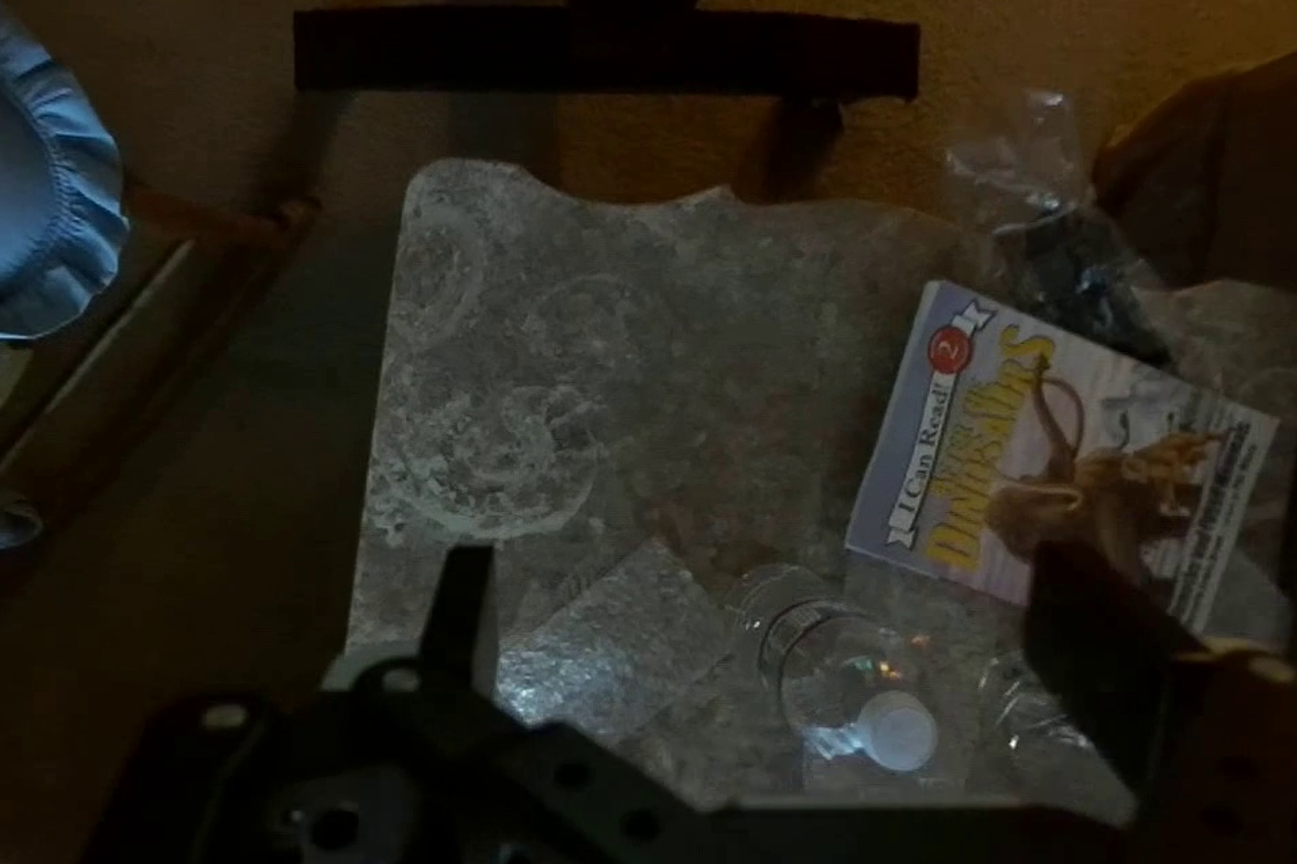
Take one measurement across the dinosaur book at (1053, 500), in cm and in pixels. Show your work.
Real size ≈ 14.9 cm
Edges: (1020, 603), (1103, 349)
Size in the image = sqrt((1103 - 1020)^2 + (603 - 349)^2) = 267 px
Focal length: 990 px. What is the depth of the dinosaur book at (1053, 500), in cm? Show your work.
Depth = focal length * real size / size in the image = 990 * 14.9 / 267 = 55.2 cm
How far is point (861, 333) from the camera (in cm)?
56.2
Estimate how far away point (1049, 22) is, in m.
1.131
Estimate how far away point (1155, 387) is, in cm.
56.0
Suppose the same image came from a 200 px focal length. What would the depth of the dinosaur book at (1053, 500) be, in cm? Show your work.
Depth = focal length * real size / size in the image = 200 * 14.9 / 267 = 11.2 cm
